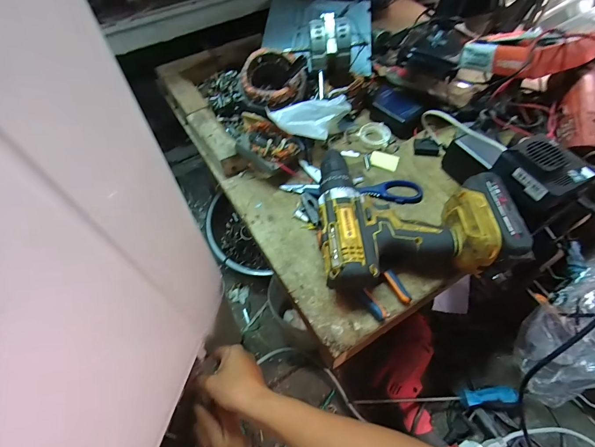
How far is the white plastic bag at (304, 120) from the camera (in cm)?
47.8
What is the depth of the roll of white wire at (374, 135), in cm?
50.9
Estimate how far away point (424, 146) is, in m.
0.483
